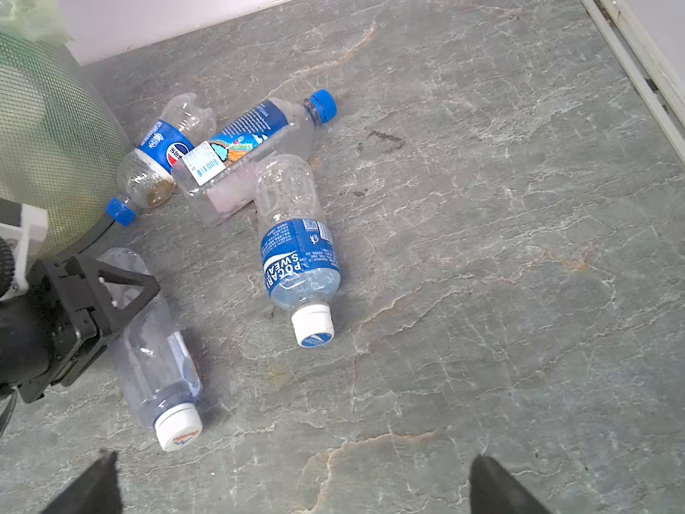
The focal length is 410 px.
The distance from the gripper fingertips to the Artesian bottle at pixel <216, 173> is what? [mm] 321 millimetres.
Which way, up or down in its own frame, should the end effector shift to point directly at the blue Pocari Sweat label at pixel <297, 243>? Down.
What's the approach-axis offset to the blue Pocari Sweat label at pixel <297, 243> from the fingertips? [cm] 23.1 centimetres.
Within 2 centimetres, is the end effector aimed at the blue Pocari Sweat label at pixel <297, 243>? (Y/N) N.
